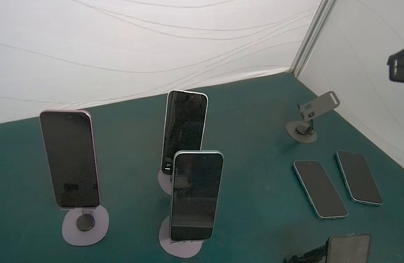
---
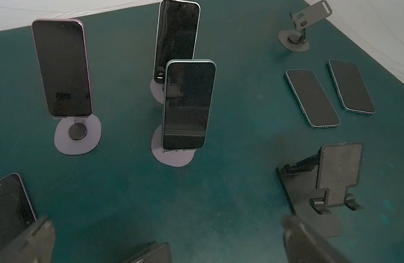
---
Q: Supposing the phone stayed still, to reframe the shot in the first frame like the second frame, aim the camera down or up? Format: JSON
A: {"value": "down"}
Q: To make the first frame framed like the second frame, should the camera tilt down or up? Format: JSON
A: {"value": "down"}
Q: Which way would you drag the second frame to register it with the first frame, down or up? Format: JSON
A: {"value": "down"}
